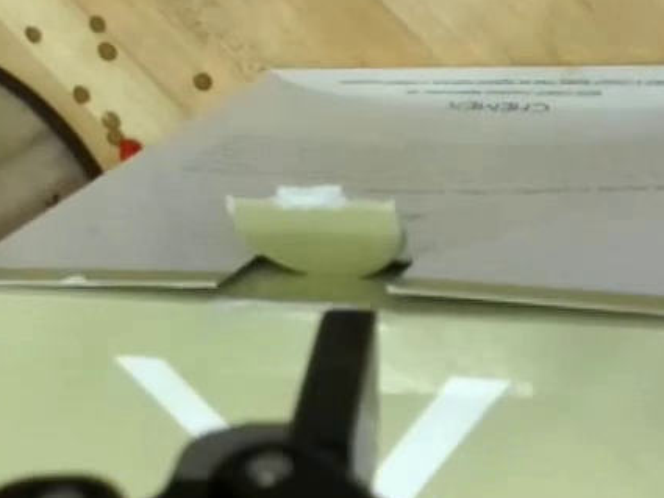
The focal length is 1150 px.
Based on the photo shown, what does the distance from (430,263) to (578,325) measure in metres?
0.03

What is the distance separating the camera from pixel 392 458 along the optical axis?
0.20 meters

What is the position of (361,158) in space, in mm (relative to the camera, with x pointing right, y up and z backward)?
(7, 21, -266)

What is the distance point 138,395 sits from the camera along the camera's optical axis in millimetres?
220

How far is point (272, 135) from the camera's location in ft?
0.96

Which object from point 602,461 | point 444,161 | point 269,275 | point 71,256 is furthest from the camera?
point 444,161

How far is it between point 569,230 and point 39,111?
24.1 cm

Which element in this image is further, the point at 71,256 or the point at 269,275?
the point at 71,256

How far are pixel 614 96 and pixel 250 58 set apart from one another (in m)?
0.12

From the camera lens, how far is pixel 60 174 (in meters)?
0.40

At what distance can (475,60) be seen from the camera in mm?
336

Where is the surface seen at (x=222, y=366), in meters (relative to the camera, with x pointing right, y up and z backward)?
(-0.019, -0.021, -0.210)

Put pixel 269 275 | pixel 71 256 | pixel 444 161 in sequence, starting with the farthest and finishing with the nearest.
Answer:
pixel 444 161 > pixel 71 256 > pixel 269 275

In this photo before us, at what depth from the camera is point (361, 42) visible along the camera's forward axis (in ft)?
1.14

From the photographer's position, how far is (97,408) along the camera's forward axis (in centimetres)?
22.5

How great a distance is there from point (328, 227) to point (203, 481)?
0.09m

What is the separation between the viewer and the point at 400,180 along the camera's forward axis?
248mm

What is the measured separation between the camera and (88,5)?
0.38 metres

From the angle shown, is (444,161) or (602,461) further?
(444,161)

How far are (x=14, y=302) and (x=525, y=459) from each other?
3.88 inches

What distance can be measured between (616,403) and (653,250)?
3.0 cm

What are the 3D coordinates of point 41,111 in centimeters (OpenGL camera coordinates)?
(-9.6, 4.6, -40.0)
